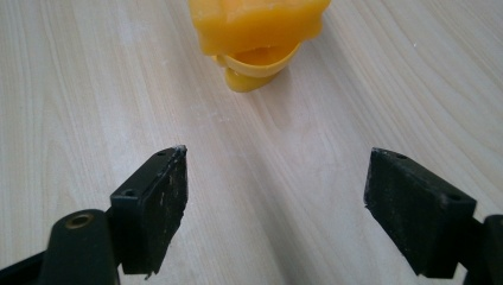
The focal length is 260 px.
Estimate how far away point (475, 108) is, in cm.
19.5
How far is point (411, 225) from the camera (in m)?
0.074
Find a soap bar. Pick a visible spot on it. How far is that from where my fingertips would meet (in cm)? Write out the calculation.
Where the fingertips would meet: at (271, 157), depth: about 11.2 cm
Soap bar: at (241, 26), depth: about 13.0 cm
Ahead = object depth - fingertip depth = 13.0 - 11.2 = 1.8 cm
Right of the fingertips: about -1.4 cm
Down from the fingertips: about -6.5 cm
Straight-line distance = sqrt(ahead^2 + right^2 + down^2) = sqrt(1.8^2 + (-1.4)^2 + (-6.5)^2) = 6.9 cm
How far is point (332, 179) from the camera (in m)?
0.182
